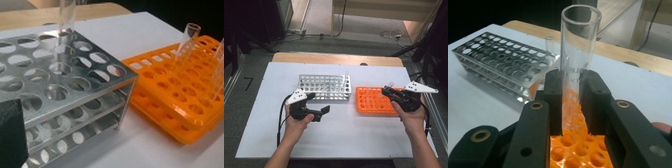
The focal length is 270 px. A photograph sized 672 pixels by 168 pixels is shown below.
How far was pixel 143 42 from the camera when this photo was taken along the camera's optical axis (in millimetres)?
501

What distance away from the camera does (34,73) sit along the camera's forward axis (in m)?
0.21

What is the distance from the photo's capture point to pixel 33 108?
18.4 centimetres

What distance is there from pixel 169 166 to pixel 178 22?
1.15 meters

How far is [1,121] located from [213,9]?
4.056 feet

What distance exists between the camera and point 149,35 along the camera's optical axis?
533 millimetres

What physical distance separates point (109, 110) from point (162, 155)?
0.08 m

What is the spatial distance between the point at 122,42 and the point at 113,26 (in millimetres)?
63

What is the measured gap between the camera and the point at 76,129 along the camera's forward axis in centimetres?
22.6

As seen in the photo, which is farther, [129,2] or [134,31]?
[129,2]

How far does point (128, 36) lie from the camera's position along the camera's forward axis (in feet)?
1.65

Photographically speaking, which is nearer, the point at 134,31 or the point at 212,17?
the point at 134,31

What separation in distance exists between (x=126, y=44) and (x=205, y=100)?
21.3cm

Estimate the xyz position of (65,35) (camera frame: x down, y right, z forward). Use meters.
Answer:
(-0.049, -0.047, 0.278)

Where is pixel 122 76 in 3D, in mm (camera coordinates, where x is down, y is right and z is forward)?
(-7, 10, 246)

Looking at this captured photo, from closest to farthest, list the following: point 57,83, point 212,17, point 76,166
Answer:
point 57,83
point 76,166
point 212,17

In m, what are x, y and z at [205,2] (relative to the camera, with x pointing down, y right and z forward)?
(-0.362, 0.419, 1.188)

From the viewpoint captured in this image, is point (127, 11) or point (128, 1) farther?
point (128, 1)

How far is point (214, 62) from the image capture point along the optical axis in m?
0.39

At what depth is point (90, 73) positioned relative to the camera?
0.24 meters

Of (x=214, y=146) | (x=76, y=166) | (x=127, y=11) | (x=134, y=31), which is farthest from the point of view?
(x=127, y=11)

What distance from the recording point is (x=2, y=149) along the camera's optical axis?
0.248 feet

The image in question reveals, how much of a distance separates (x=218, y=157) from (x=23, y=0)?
232.4 centimetres
